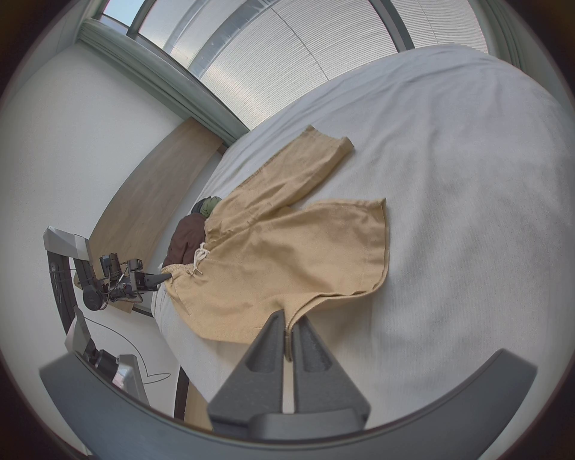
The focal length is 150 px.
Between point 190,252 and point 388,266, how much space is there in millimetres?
563

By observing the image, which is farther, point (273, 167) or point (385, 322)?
point (273, 167)

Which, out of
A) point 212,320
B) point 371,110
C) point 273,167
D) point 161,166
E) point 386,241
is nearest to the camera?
point 386,241

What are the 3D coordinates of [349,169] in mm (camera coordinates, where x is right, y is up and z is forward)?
(107, 102, 243)

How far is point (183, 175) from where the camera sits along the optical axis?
97.4 centimetres

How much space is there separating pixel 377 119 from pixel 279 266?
364 millimetres

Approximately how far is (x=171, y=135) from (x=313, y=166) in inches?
51.26

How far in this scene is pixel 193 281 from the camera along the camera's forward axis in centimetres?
33.2

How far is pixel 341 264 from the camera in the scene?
0.557ft

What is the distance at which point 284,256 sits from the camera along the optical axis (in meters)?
0.221

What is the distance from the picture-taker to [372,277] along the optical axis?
146 millimetres

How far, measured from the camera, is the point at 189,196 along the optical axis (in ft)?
3.300

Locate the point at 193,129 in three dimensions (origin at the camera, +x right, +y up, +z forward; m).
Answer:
(-0.804, 0.860, 1.064)

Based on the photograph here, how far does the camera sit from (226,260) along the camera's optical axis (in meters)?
0.325

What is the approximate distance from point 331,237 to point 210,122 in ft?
4.846

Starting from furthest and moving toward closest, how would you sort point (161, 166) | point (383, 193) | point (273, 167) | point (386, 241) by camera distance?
1. point (161, 166)
2. point (273, 167)
3. point (383, 193)
4. point (386, 241)

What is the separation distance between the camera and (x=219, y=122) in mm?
1097

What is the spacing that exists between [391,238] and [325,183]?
152mm

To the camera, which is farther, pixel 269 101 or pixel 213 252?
pixel 269 101

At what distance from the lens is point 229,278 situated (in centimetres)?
28.7

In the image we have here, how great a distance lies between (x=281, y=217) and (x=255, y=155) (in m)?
0.479

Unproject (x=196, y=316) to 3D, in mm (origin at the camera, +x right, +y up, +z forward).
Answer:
(-168, -161, 240)

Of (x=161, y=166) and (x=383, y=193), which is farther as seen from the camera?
(x=161, y=166)
